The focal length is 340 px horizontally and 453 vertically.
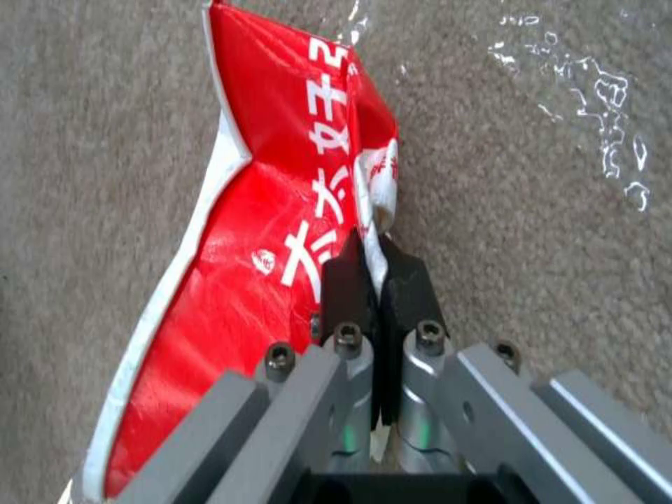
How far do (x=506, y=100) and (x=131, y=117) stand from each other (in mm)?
206

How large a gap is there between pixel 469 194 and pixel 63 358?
28.5 centimetres

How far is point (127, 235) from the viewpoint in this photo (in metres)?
0.213

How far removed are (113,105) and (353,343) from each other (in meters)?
0.208

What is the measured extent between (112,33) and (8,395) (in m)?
0.239

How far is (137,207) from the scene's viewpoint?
0.208 meters

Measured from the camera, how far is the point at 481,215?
134 millimetres

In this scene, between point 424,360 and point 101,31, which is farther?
point 101,31

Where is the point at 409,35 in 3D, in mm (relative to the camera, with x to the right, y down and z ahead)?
(30, -69, 142)

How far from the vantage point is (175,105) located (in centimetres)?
19.2

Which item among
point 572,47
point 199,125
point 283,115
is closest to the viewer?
point 572,47

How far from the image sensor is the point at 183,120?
0.190m

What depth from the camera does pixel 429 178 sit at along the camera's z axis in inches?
5.60

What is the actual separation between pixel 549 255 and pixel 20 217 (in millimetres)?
346

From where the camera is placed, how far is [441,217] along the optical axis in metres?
0.141

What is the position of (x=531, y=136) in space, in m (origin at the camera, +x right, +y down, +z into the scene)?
(0.072, -0.033, 0.125)

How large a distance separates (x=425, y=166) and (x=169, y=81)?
0.149 metres

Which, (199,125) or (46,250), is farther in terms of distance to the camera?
(46,250)

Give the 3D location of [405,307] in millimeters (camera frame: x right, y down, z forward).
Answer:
(20, 12, 101)

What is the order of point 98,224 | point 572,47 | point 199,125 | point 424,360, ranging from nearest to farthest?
point 424,360, point 572,47, point 199,125, point 98,224

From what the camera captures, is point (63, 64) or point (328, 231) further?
point (63, 64)

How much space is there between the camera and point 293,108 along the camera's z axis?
14.8cm

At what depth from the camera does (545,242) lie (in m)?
0.125
